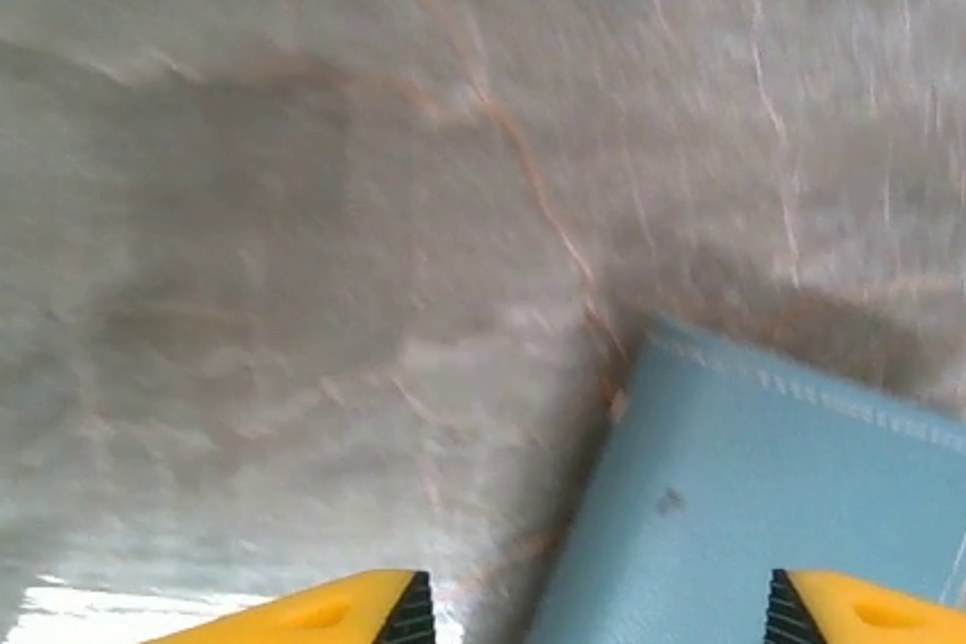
Looking through the camera, the card holder at (778, 531) is about 0.137 m away.
Relative to the jaws, the side-to-side position of the card holder at (778, 531) is 0.028 m right.
